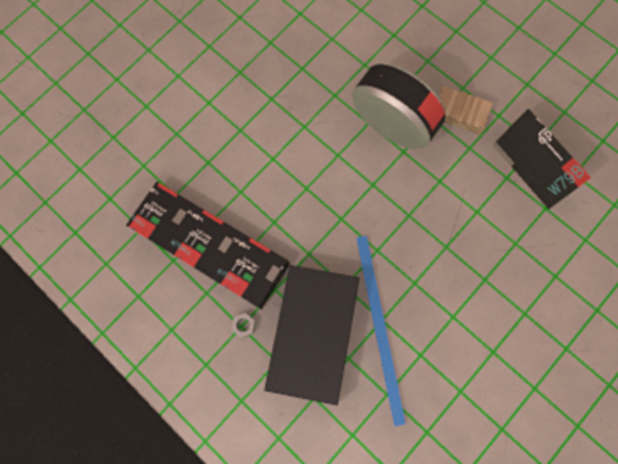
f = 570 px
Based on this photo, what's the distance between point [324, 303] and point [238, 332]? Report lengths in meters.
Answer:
0.085m
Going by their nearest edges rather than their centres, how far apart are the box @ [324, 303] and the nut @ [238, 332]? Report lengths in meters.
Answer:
0.023m
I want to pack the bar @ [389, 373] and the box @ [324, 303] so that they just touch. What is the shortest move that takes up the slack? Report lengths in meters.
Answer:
0.005m
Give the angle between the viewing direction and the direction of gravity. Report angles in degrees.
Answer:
13°
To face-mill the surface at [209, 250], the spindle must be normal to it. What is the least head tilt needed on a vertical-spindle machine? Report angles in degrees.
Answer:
0°
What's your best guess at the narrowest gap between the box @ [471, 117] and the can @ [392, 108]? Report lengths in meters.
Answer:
0.009m
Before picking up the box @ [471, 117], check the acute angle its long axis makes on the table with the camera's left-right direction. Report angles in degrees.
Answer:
22°
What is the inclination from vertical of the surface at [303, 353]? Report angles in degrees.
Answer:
90°
